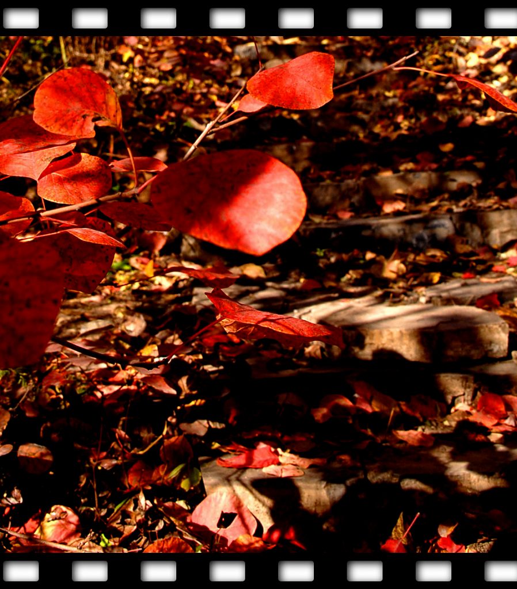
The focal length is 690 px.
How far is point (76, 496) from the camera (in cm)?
78.2
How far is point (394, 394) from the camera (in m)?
0.991
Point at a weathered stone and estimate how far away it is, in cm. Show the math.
Pixel: (414, 329)
Edge pixels: (297, 316), (508, 340)
Size in pixels = √((508 − 297)² + (340 − 316)²) = 212 px
Physical size ≈ 32.0 cm
Depth = focal length × physical size / size in pixels = 690 × 32.0 / 212 = 104.2 cm
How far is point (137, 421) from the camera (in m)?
0.846
